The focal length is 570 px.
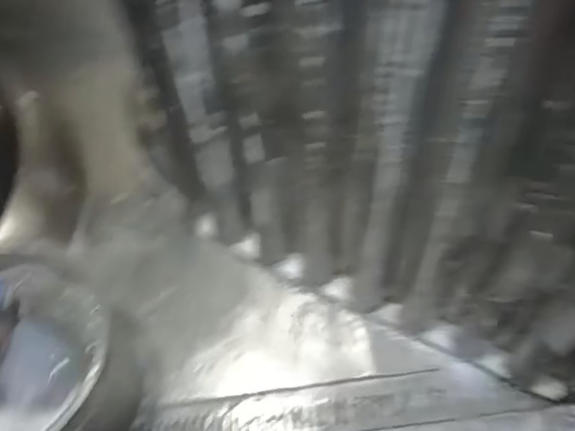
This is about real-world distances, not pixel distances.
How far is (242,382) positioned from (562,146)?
0.529 m

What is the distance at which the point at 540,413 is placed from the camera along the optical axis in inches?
25.14

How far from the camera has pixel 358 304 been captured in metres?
0.771

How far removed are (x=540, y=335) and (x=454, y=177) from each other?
292 mm

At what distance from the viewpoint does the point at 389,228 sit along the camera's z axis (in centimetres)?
61.3

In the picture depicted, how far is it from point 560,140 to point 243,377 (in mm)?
531

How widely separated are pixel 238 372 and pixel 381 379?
194mm

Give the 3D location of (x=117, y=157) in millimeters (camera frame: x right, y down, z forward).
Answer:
(-265, -94, 912)

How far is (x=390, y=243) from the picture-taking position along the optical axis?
641 millimetres

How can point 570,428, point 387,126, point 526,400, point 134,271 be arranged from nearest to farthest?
point 387,126 < point 570,428 < point 526,400 < point 134,271

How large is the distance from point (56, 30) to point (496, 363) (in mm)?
1004

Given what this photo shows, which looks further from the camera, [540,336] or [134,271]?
[134,271]

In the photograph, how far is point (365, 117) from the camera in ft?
1.581

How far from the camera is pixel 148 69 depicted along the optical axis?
0.607 meters

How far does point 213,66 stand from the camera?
22.27 inches

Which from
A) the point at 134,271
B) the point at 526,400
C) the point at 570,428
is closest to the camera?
the point at 570,428

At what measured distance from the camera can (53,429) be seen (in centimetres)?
54.6

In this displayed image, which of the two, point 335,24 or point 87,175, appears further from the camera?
point 87,175

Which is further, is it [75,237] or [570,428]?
[75,237]

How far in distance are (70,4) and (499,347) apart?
99.8 centimetres

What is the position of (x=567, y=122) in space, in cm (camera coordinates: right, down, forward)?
(19.9, -6.6, 38.4)

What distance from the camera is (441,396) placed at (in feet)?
2.401

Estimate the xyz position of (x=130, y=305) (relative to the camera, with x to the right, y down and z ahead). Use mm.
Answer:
(-214, 123, 809)
